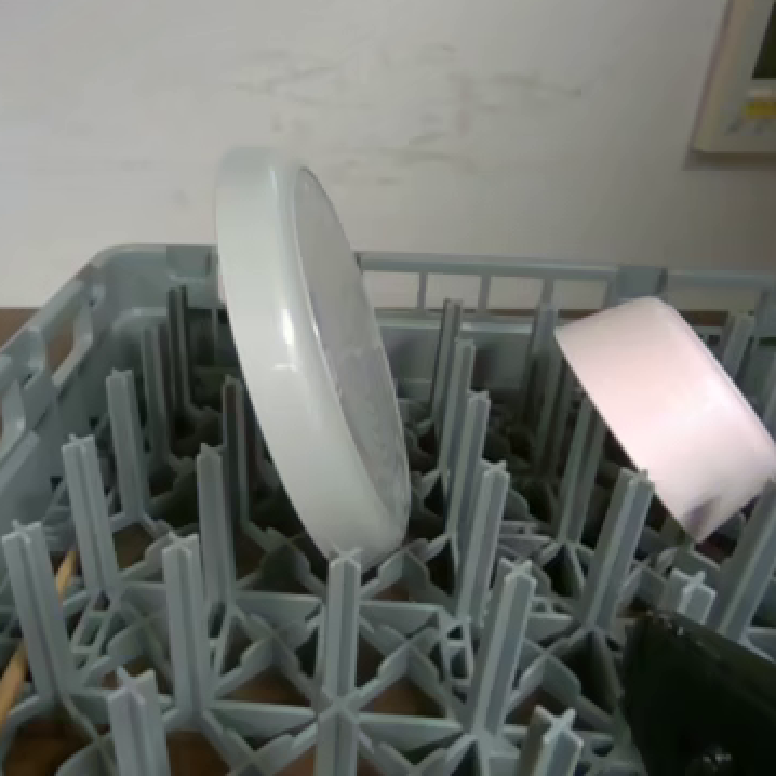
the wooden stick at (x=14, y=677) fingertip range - 0.209 meters.
